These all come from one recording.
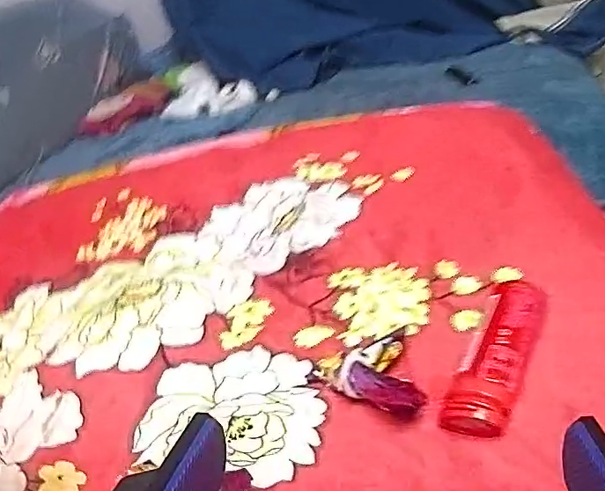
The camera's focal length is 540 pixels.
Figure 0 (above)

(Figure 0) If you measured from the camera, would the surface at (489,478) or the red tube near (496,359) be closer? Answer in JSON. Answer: {"answer": "surface at (489,478)"}
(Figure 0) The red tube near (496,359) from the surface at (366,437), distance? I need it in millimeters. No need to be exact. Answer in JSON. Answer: {"answer_mm": 77}
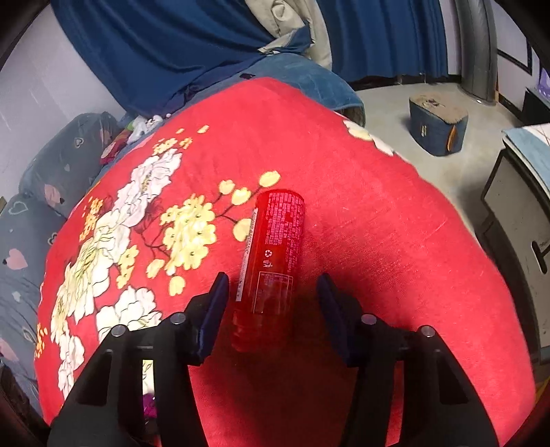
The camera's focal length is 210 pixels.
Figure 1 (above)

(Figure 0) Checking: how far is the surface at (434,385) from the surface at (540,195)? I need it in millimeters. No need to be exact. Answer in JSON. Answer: {"answer_mm": 219}
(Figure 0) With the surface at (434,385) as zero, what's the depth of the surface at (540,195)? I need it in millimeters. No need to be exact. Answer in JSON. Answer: {"answer_mm": 136}
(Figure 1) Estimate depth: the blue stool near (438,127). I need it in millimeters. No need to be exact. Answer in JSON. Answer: {"answer_mm": 663}
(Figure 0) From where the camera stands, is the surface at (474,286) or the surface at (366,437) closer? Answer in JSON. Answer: {"answer": "surface at (366,437)"}
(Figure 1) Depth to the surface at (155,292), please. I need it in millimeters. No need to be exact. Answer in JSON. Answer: {"answer_mm": 153}
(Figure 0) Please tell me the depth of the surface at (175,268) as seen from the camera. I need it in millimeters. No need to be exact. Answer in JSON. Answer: {"answer_mm": 433}
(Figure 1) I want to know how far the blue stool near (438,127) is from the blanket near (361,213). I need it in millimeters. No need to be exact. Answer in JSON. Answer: {"answer_mm": 989}
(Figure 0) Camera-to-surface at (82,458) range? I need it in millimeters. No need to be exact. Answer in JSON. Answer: {"answer_mm": 280}
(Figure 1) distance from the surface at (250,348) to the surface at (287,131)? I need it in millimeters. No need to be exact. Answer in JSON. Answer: {"answer_mm": 196}
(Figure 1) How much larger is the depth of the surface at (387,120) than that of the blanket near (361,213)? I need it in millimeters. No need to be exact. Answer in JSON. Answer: {"answer_mm": 925}
